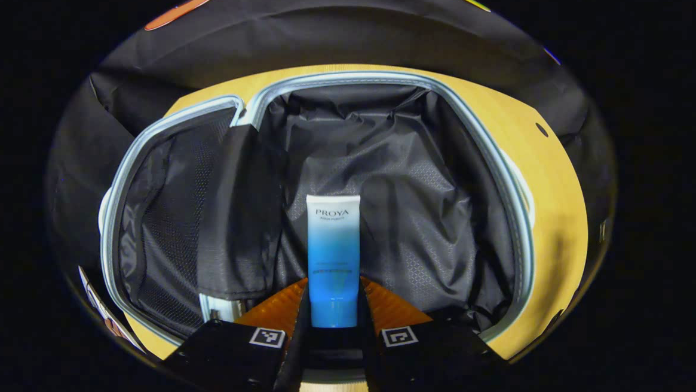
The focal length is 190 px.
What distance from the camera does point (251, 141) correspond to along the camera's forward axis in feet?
0.45

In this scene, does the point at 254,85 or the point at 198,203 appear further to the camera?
the point at 254,85

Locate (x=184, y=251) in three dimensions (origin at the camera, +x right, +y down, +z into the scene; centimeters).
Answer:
(-14.2, 5.4, 11.6)

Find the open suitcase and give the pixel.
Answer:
(511, 198)

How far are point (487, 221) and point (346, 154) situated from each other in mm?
162

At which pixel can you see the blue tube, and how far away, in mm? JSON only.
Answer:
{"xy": [334, 263], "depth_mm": 127}

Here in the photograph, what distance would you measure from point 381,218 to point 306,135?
5.39 inches

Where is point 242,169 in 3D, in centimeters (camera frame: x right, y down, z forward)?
(-7.5, -2.2, 12.1)

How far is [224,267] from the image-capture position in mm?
83

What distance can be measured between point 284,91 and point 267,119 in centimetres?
4.9

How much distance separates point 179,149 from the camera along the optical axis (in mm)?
159

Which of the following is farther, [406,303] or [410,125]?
[410,125]

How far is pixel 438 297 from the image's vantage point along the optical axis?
143 mm

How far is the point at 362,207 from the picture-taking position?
0.18 m

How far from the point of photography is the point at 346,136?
0.696 feet

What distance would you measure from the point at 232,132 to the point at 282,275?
5.63 inches

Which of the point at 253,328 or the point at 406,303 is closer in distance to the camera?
the point at 253,328

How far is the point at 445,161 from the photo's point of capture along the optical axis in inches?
7.83

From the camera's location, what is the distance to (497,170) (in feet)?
0.43
